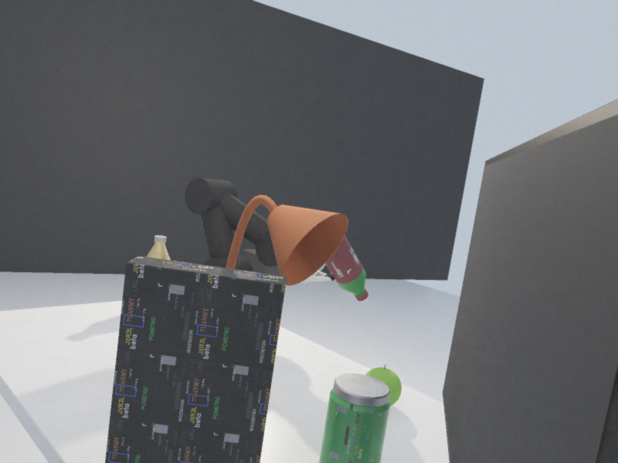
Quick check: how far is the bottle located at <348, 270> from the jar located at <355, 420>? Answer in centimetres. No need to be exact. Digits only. 44
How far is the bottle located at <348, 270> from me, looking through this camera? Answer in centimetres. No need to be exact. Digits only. 107
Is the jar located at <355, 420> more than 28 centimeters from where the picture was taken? Yes.
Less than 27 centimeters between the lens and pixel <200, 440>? No.
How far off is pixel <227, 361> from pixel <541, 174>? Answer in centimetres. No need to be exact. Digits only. 43
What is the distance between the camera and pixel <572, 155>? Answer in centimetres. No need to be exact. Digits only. 30
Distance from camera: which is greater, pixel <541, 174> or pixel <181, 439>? pixel <181, 439>
